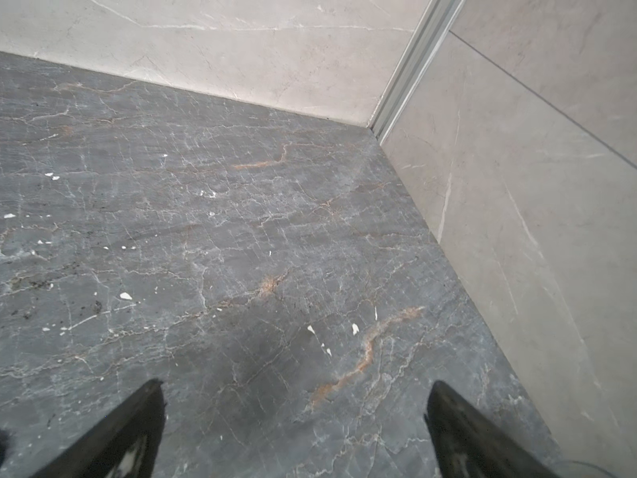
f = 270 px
Given pixel column 142, row 192 and pixel column 492, row 294, the farther one from the lens is pixel column 492, row 294.
As the crow flies, pixel column 142, row 430 to pixel column 142, row 192 is 26cm.
Pixel column 142, row 430 sits 8cm from the camera.
The camera is separated from pixel column 452, row 344 by 31cm.
The range from the camera to pixel column 39, row 17 is 32cm.
From the viewpoint of this photo, pixel column 594, row 377 is 31cm away.
The distance from the camera to pixel column 345, row 254 is 33cm.
